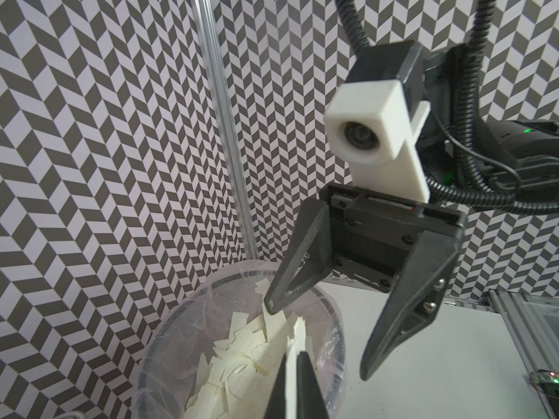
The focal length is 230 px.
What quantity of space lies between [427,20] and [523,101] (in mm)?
228

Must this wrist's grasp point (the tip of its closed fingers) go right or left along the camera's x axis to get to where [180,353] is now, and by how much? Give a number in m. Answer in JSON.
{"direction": "left", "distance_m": 0.134}

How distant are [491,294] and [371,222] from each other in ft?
2.27

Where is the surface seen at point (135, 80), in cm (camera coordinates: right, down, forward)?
(-23.4, -19.5, 40.1)

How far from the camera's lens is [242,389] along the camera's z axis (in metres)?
0.31

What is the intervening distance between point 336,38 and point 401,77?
469mm

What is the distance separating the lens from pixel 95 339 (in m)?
0.36

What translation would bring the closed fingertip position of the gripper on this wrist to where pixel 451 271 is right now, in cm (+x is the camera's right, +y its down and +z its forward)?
(9.3, -2.4, 3.4)

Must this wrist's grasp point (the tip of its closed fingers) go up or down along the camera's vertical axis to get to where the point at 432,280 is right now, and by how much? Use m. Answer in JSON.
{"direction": "up", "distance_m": 0.022}

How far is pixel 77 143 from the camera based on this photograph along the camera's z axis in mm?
331

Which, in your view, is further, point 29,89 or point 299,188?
point 299,188

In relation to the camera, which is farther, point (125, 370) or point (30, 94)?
point (125, 370)

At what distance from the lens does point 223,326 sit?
353 mm

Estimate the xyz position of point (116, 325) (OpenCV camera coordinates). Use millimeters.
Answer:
(-274, 185, 391)

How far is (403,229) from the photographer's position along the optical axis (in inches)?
5.71

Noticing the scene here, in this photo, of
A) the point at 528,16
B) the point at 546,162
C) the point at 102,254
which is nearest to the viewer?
the point at 546,162

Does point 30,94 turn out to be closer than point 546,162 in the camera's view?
No

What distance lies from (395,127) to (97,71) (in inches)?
16.47

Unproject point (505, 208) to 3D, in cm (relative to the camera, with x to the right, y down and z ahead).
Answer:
(16.6, -0.1, 16.8)

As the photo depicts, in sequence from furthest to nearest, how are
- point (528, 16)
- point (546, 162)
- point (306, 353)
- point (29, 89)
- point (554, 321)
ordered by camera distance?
point (554, 321), point (528, 16), point (29, 89), point (546, 162), point (306, 353)

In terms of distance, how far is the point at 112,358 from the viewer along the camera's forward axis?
1.264 ft

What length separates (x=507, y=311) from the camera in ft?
1.79

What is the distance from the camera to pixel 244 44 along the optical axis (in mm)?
538

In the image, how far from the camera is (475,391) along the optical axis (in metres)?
0.42

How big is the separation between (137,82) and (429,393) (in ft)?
2.45

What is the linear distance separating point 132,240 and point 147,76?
266mm

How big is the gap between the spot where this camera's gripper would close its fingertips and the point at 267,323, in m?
0.29
